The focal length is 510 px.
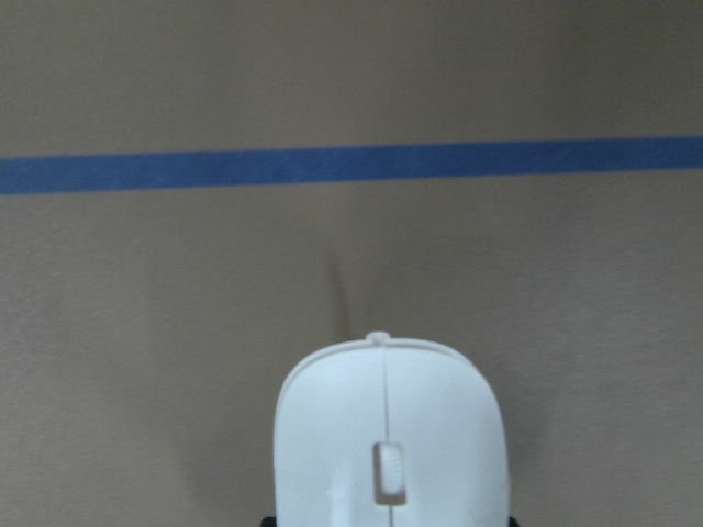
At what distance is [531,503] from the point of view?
19.7 centimetres

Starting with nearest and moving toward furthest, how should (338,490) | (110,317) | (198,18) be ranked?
(338,490) → (198,18) → (110,317)

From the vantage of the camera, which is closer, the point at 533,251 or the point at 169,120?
the point at 169,120

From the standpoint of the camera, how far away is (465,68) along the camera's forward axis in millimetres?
160

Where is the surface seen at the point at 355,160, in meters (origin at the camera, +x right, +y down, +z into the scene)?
(0.001, -0.034, 0.163)

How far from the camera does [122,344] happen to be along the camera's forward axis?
0.171m

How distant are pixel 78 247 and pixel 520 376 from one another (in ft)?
0.516

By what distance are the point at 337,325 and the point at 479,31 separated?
0.105 meters

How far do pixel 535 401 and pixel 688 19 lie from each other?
139mm

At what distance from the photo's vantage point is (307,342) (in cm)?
17.7

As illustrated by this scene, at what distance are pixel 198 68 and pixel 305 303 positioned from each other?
0.264ft

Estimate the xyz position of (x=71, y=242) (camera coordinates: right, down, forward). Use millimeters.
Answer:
(-88, -7, 161)

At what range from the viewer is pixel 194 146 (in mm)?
157

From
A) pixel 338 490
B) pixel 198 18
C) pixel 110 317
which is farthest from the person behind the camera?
pixel 110 317

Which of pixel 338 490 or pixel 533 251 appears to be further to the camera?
pixel 533 251

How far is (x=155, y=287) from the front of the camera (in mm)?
167

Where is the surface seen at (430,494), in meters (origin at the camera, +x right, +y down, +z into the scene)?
(0.019, 0.056, 0.124)

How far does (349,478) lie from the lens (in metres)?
0.124

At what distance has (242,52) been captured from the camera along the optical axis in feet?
0.497

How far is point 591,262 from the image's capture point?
0.592 ft

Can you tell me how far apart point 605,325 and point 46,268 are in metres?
0.193

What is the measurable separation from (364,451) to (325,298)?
60 mm

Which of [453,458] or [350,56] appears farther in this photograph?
[350,56]
